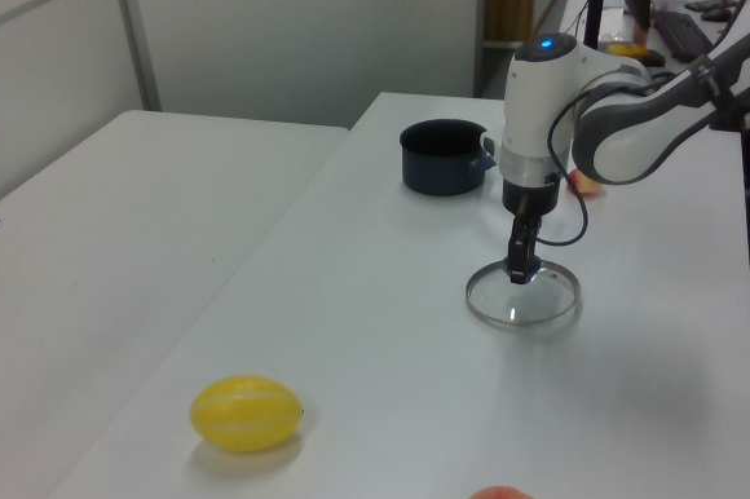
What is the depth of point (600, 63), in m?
0.933
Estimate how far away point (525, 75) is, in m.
0.932
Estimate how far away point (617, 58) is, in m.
0.953
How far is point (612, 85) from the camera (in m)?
0.915
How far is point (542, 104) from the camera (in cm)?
94.4
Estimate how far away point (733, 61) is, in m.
0.817
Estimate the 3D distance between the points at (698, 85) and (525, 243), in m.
0.305
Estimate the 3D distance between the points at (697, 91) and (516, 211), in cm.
29.1
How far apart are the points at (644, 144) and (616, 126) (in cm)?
3.7
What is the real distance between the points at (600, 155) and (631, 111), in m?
0.056
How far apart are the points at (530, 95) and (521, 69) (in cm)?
3.2
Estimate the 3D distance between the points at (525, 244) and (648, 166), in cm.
21.5
